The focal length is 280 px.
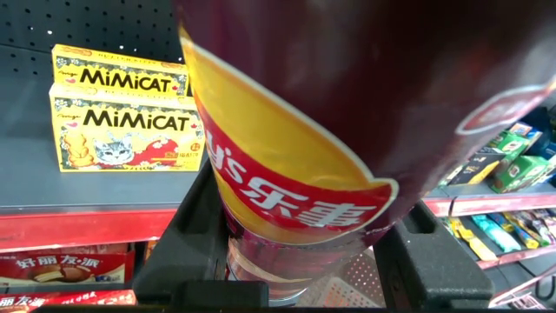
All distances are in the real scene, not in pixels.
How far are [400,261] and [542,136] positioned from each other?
1.045 m

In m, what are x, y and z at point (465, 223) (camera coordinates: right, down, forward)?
(0.712, 0.265, 1.064)

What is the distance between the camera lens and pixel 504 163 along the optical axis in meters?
0.666

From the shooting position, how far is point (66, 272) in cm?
49.5

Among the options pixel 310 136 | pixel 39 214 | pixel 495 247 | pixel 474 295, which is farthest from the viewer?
pixel 495 247

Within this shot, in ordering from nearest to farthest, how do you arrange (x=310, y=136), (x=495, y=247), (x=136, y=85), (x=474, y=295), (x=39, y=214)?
(x=310, y=136) < (x=474, y=295) < (x=39, y=214) < (x=136, y=85) < (x=495, y=247)

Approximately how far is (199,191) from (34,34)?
0.496 meters

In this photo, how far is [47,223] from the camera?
0.967 feet

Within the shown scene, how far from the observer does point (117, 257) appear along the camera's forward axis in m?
0.512

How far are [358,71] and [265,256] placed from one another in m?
0.068

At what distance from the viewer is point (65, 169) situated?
338mm

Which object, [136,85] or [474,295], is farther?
[136,85]

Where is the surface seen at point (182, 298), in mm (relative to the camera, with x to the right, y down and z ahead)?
(-22, 34, 66)

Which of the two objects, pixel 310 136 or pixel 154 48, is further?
pixel 154 48

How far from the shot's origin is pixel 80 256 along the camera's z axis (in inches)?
19.26

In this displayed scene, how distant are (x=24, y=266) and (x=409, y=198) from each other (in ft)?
2.090

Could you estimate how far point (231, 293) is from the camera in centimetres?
6.6

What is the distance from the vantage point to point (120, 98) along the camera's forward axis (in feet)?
1.030

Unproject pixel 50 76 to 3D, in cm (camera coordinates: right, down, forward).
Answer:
(-35.9, -12.2, 45.5)

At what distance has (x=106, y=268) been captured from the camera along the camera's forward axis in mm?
512

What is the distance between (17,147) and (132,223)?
0.561 feet

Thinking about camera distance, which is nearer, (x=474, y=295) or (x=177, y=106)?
(x=474, y=295)
